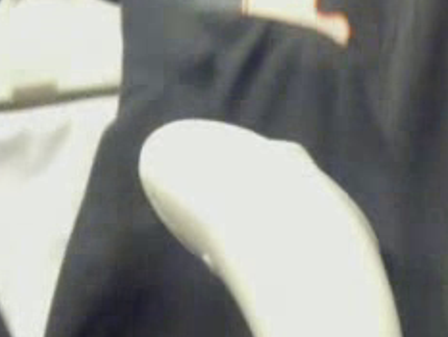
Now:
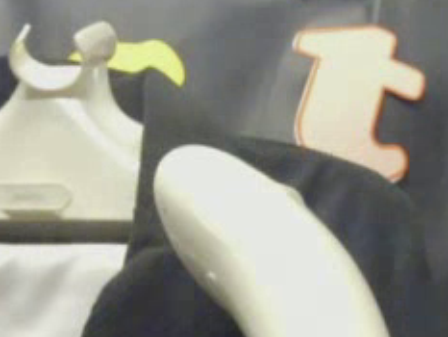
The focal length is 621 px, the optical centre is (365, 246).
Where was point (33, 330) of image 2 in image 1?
[47, 174]
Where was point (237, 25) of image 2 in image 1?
out of view
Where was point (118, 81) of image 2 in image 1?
out of view
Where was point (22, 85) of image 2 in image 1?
out of view
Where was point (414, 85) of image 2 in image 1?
out of view
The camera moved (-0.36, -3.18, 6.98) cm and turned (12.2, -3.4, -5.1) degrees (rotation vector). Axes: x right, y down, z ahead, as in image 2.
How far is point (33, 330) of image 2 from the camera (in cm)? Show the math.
In image 1: (47, 174)
Lens distortion: too large to triangulate
Estimated depth ≈ 24.1 cm
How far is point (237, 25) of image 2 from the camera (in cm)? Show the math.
In image 1: out of view, so can't triangulate
Estimated depth ≈ 85.7 cm
